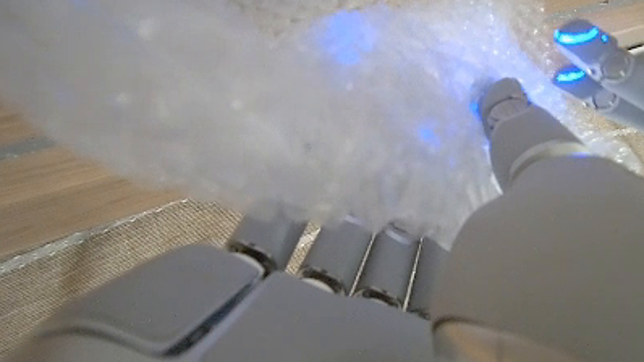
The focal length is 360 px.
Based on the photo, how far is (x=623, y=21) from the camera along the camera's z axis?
396 mm

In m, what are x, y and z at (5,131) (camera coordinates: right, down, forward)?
(-0.157, -0.021, 0.230)

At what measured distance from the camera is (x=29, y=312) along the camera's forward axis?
49.0cm

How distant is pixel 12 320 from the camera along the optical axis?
0.486 m

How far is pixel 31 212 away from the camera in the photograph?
367 millimetres

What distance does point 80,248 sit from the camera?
504 millimetres

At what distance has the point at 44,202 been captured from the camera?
1.158 feet

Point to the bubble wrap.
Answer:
(285,88)

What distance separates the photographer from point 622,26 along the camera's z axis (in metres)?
0.416

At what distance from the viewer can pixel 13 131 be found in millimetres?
232

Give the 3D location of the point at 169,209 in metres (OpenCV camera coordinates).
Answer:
(-0.188, 0.036, 0.519)
